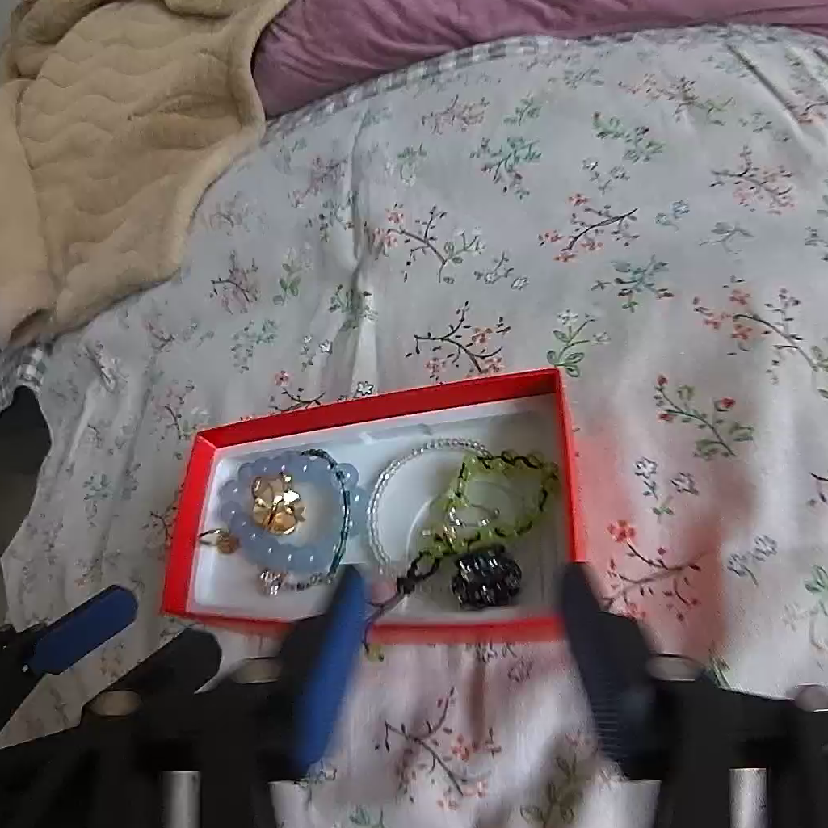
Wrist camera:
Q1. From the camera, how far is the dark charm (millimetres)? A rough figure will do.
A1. 165 mm.

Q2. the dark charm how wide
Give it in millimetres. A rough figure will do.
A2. 24 mm.

